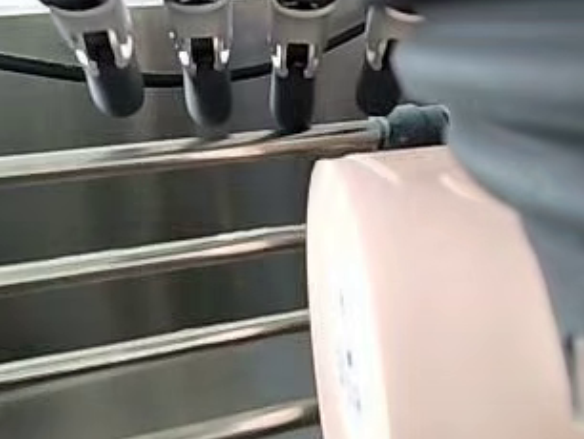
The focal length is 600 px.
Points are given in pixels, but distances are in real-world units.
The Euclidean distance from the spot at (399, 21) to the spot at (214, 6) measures 2 in.
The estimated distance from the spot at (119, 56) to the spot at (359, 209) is 4 in.
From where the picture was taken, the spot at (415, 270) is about 4 in away.
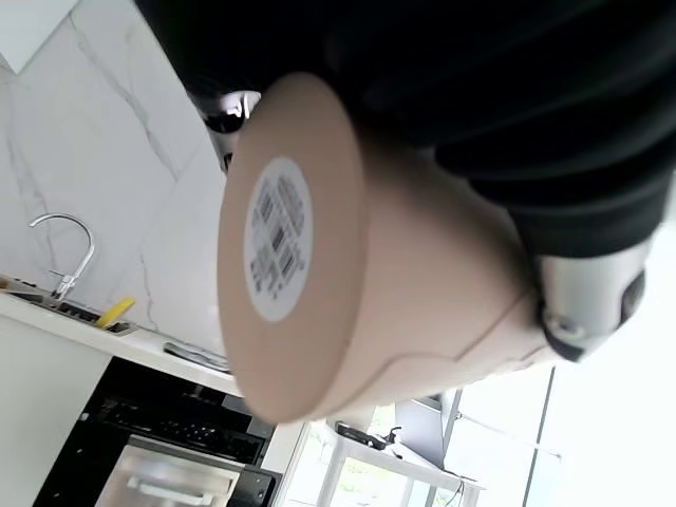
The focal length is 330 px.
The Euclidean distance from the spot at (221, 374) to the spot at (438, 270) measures 46 in.
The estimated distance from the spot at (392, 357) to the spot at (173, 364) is 44 in.
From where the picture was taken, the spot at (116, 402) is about 38 in away.
